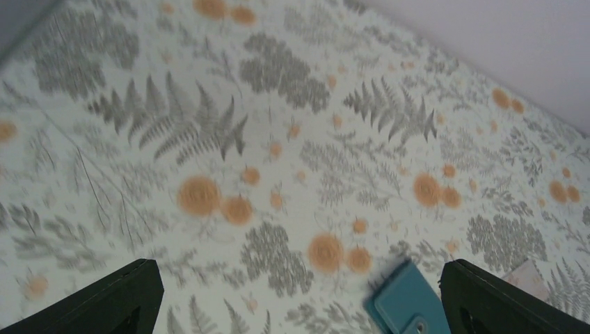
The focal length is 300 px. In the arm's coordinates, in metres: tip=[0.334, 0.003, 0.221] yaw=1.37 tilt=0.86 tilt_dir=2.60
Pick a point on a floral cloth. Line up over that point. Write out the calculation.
Floral cloth: pixel (252, 140)
Going straight down, the gripper lands at: (221, 278)
Gap right in the picture ~ 0.023 m
Gap up in the picture ~ 0.143 m
Picture right, in the arm's axes = (cos(yaw), sin(yaw)) = (cos(1.37), sin(1.37)) = (0.199, 0.980)
Picture up, in the arm's axes = (-sin(yaw), cos(yaw)) = (-0.980, 0.199)
Move = gap right * picture right + gap up * picture up = 0.023 * (0.199, 0.980) + 0.143 * (-0.980, 0.199) = (-0.136, 0.051) m
Target = tip + move = (0.334, 0.003) + (-0.136, 0.051) = (0.198, 0.054) m
Length of the move = sqrt((-0.136)**2 + 0.051**2) = 0.145 m
Lined up before the move (within 0.02 m)? 0.145 >= 0.02, so no
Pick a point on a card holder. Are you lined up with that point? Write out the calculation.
Card holder: pixel (404, 309)
Going straight down, the gripper lands at: (221, 278)
Gap right in the picture ~ 0.189 m
Gap up in the picture ~ -0.031 m
Picture right, in the arm's axes = (cos(yaw), sin(yaw)) = (cos(1.37), sin(1.37)) = (0.199, 0.980)
Picture up, in the arm's axes = (-sin(yaw), cos(yaw)) = (-0.980, 0.199)
Move = gap right * picture right + gap up * picture up = 0.189 * (0.199, 0.980) + (-0.031) * (-0.980, 0.199) = (0.068, 0.179) m
Target = tip + move = (0.334, 0.003) + (0.068, 0.179) = (0.402, 0.182) m
Length of the move = sqrt(0.068**2 + 0.179**2) = 0.191 m
Lined up (within 0.02 m)? 0.191 >= 0.02, so no
